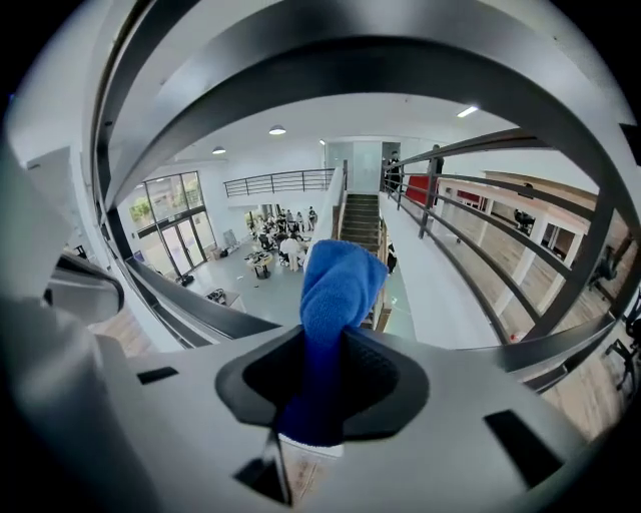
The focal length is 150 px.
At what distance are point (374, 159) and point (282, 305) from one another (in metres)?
7.211

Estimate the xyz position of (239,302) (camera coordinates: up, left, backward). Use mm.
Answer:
(-1436, 2326, -3853)

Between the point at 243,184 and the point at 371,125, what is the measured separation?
6247 millimetres

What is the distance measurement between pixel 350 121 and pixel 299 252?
5294 millimetres

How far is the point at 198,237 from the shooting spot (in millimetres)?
6266

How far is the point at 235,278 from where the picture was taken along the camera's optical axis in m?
5.633

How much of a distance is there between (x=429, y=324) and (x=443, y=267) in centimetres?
47.1

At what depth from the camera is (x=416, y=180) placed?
81.16 inches

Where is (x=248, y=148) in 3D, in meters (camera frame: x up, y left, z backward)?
(4.784, 3.417, -5.862)

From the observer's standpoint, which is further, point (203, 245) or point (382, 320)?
point (203, 245)

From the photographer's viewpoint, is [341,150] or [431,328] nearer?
[431,328]

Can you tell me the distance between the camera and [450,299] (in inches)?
29.49

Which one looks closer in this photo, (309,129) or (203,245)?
(309,129)

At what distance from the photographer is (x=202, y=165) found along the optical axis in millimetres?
5526

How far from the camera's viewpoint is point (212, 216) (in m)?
6.722

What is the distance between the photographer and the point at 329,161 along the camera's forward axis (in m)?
6.760

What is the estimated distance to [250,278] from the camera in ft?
18.480

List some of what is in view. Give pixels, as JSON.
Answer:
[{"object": "cloth", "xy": [341, 286]}]
